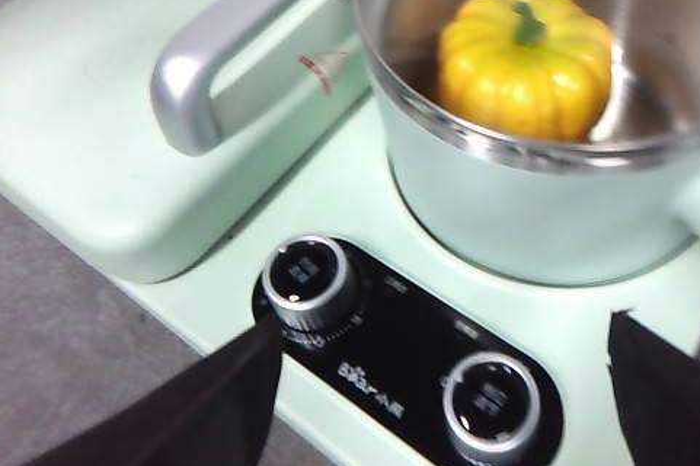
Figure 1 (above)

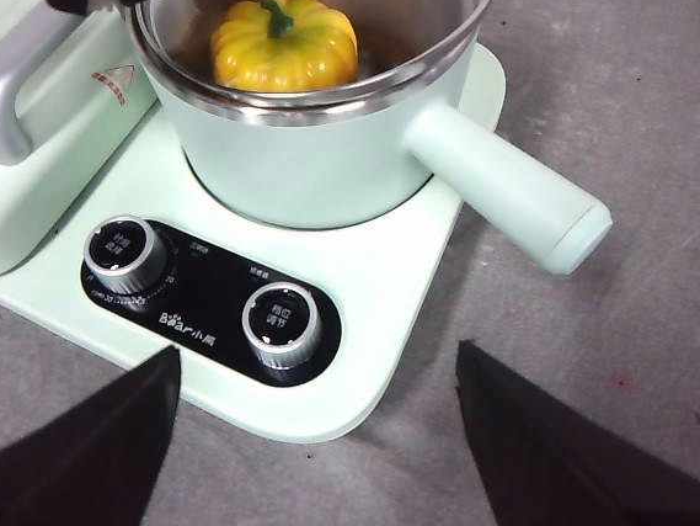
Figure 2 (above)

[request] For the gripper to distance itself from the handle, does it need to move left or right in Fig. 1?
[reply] Right
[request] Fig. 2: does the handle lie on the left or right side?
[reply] Right
